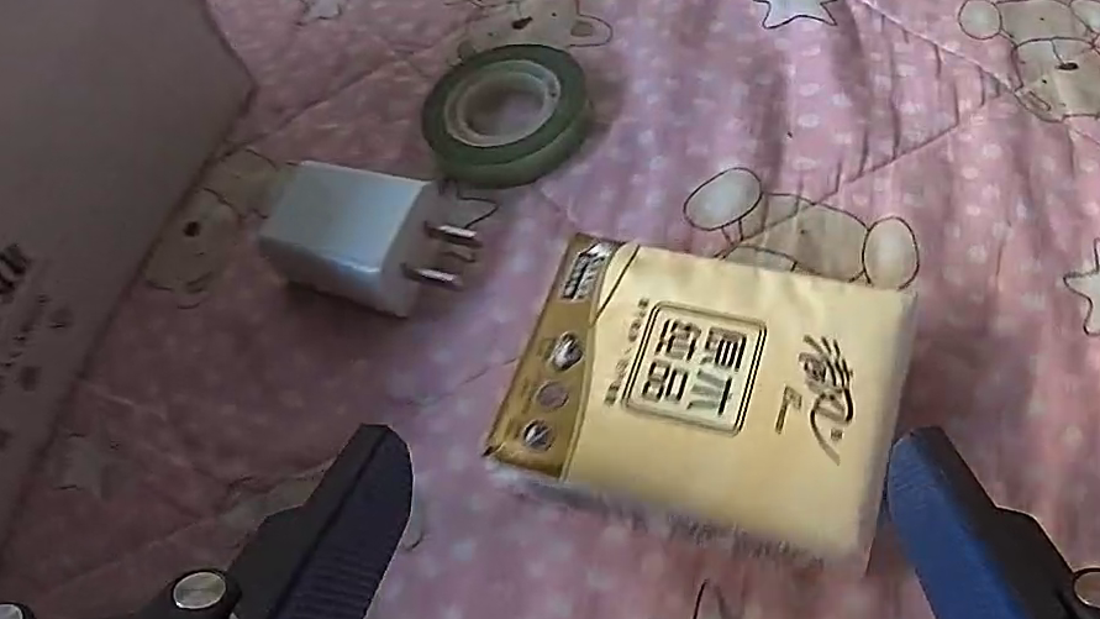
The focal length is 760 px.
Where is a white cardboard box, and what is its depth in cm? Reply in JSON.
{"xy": [48, 16], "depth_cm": 15.2}
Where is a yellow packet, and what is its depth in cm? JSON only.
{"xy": [721, 395], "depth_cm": 13.6}
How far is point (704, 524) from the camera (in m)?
0.128
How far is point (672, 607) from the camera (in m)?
0.138
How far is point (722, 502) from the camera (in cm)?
12.7
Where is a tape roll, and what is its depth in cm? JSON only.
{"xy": [509, 116], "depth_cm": 21.3}
